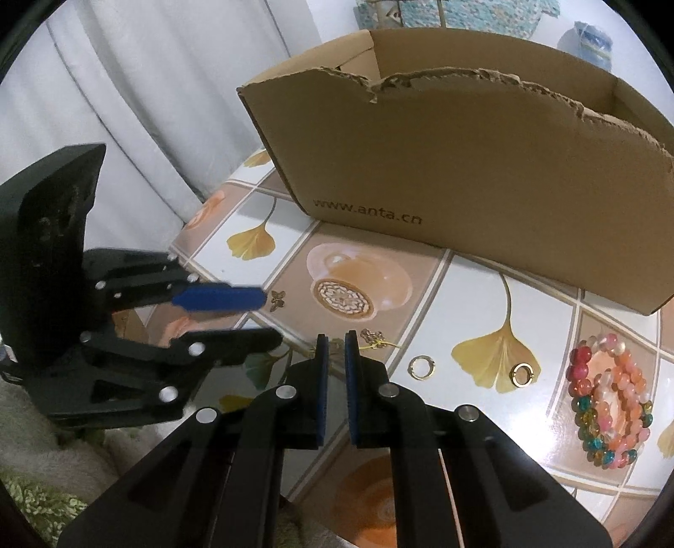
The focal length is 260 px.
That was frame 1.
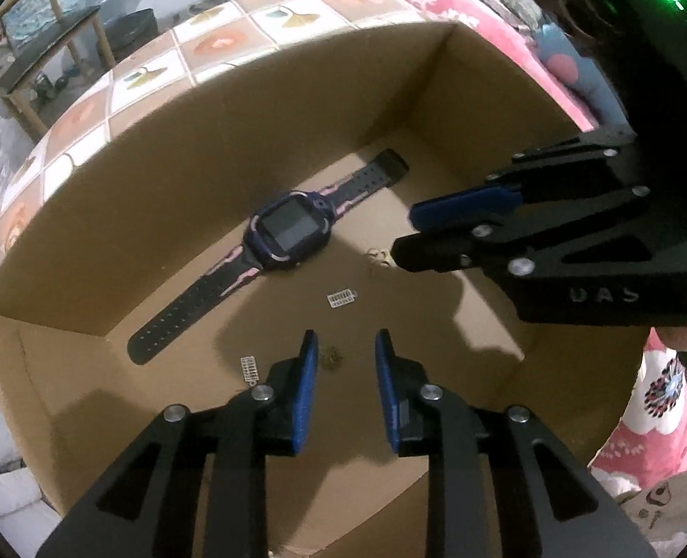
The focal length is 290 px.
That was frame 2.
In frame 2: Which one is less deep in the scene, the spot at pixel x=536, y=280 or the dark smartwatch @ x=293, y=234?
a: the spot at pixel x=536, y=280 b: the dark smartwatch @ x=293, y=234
a

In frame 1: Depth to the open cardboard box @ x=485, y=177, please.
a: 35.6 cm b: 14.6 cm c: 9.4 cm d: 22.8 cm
c

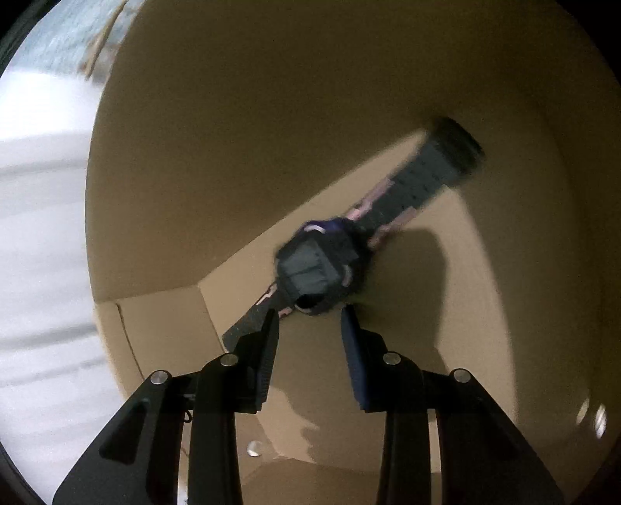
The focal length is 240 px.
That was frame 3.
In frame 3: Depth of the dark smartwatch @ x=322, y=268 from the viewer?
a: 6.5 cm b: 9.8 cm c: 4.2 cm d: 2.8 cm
b

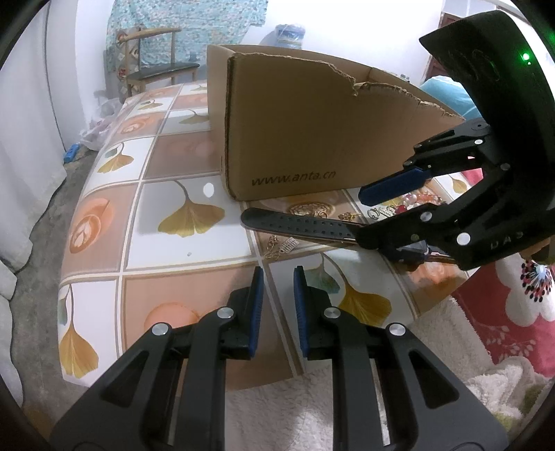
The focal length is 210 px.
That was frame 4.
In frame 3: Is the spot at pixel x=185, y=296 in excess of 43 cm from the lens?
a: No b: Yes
a

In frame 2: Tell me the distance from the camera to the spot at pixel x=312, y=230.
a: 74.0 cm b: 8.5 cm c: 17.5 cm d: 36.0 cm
c

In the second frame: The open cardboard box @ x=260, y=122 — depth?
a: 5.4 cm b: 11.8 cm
b

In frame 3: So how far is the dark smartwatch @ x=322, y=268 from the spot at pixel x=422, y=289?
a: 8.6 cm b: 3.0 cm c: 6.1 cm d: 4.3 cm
d

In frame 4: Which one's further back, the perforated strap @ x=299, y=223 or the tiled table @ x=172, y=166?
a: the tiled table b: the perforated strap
a

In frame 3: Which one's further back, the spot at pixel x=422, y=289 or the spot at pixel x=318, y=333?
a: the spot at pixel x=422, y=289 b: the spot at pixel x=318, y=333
b

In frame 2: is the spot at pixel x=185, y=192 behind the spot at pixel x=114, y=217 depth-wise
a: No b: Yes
b

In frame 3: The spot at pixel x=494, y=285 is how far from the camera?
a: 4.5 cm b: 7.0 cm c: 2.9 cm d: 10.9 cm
b

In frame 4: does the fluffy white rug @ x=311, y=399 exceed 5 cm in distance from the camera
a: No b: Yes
b

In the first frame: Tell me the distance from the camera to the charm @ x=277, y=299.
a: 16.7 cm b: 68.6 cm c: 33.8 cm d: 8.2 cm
a

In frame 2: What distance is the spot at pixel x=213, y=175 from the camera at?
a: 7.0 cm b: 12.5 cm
b

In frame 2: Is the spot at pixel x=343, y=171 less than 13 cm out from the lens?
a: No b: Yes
a

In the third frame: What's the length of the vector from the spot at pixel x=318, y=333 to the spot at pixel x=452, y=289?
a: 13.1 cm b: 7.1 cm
b

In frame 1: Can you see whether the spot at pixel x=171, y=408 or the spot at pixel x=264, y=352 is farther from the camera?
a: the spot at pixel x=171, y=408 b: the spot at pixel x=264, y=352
b

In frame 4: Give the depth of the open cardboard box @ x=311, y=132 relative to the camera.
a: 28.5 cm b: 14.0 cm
b

